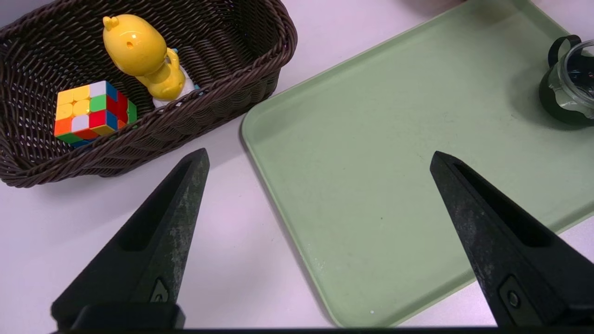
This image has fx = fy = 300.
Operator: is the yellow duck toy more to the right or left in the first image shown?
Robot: Left.
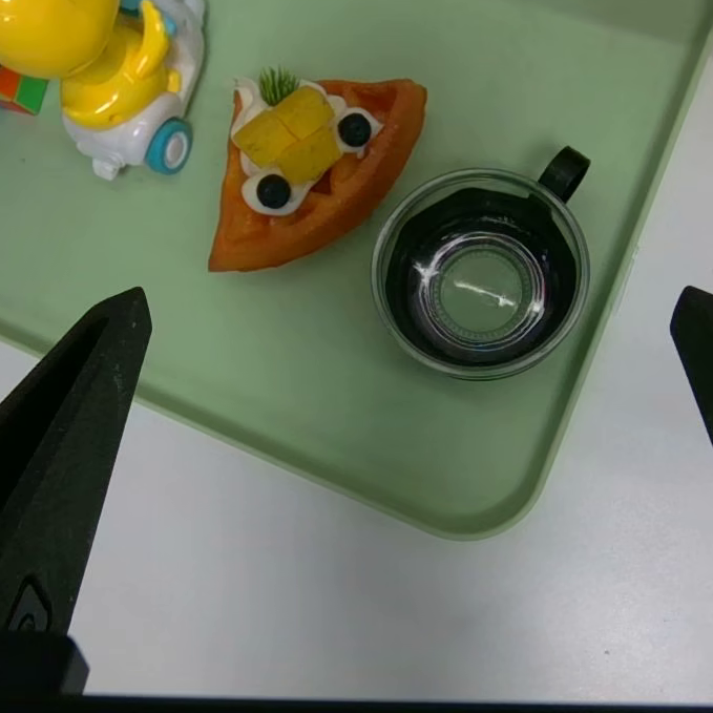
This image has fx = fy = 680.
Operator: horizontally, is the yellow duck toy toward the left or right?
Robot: Left.
